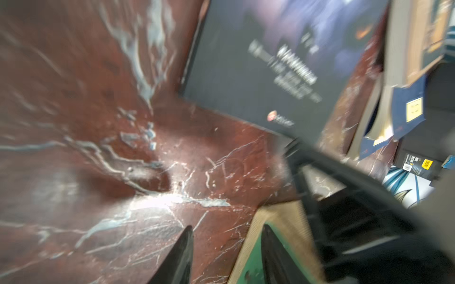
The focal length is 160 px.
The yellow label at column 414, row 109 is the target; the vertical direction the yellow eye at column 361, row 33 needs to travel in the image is down.
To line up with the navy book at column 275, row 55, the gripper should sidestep right.
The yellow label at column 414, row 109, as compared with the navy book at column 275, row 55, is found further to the right in the image.
